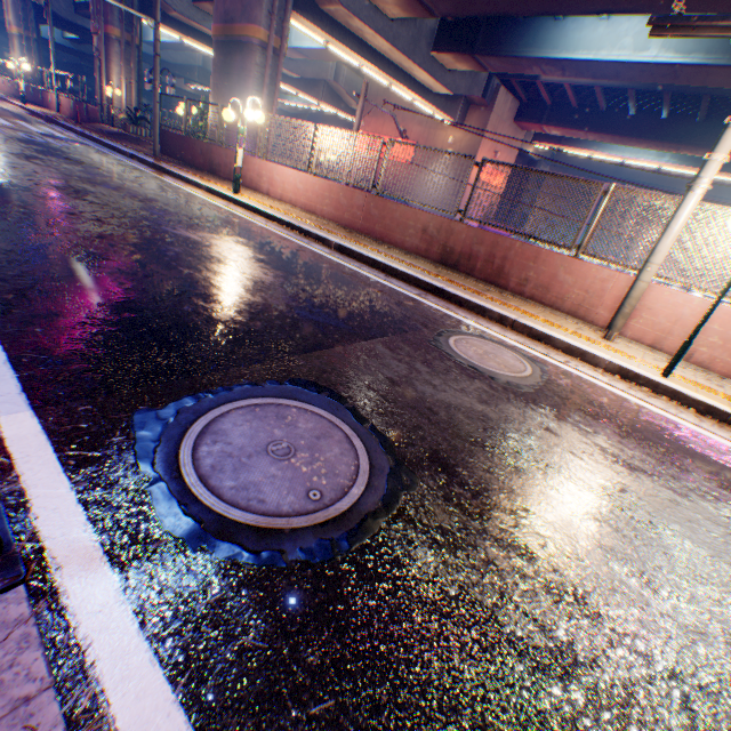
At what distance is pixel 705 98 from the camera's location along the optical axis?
18.5 meters

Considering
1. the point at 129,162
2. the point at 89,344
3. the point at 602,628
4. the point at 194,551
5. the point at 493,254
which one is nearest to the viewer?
the point at 194,551

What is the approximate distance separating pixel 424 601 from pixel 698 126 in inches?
1208

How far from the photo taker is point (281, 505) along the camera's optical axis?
5.80ft

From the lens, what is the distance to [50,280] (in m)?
3.22

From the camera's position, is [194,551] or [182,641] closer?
[182,641]

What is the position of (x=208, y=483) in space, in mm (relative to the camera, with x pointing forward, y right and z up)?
(1768, -760, -572)

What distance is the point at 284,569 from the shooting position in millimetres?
1496

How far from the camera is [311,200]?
10688 millimetres

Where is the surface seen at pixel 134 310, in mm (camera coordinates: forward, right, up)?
(3141, -1987, 476)

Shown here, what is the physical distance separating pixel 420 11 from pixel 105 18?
18302 millimetres

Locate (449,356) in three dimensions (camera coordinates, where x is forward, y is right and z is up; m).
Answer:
(4.11, 0.94, 0.10)

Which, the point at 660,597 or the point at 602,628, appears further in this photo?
the point at 660,597

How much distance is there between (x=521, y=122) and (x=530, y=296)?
26.4 meters

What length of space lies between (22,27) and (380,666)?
171ft

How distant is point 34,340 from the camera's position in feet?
7.88

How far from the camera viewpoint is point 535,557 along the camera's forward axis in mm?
1889

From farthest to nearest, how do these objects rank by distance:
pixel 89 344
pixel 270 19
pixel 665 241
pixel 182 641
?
1. pixel 270 19
2. pixel 665 241
3. pixel 89 344
4. pixel 182 641

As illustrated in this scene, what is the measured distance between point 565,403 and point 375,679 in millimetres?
3341

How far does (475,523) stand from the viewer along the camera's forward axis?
6.53 ft

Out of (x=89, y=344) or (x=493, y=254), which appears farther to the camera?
(x=493, y=254)

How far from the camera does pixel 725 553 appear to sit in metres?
2.32

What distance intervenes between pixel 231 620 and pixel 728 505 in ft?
12.0
